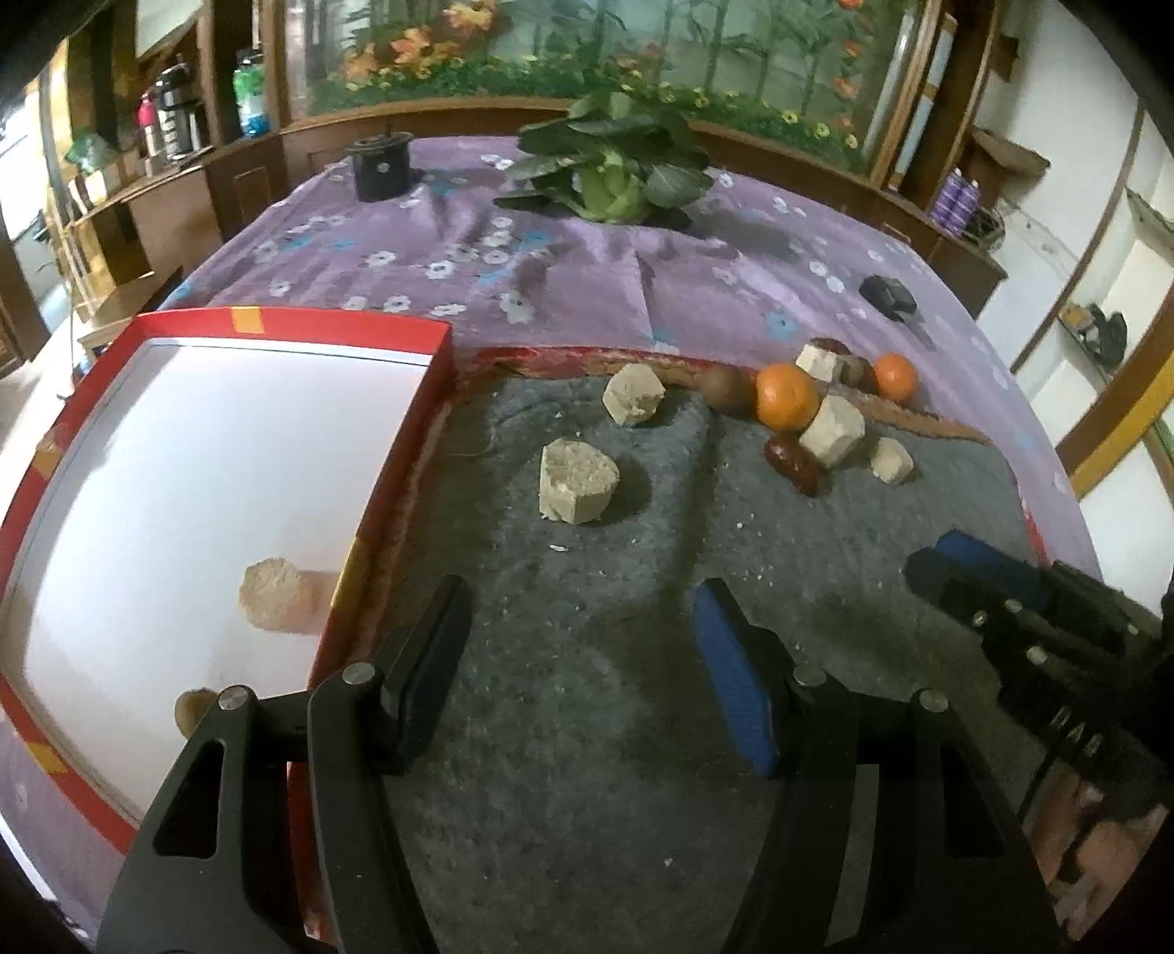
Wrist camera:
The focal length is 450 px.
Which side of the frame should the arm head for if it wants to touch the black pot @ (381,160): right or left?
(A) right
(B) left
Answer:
B
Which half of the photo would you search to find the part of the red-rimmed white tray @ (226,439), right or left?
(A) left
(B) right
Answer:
A
